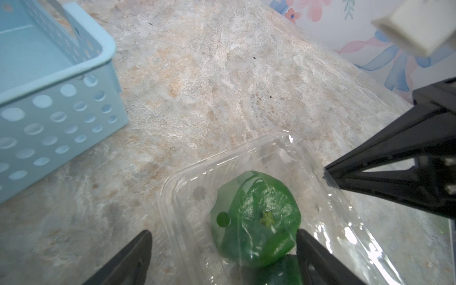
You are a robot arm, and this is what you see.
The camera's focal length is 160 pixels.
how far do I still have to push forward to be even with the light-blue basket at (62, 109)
Approximately 2.0 in
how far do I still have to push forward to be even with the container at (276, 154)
Approximately 5.0 in
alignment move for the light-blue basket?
4.6 in to the left, 2.3 in up
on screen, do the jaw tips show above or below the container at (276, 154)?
Below
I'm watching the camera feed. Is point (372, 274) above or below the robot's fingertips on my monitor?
Below
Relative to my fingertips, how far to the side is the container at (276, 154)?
2.8 in to the right
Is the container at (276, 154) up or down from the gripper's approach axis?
Down
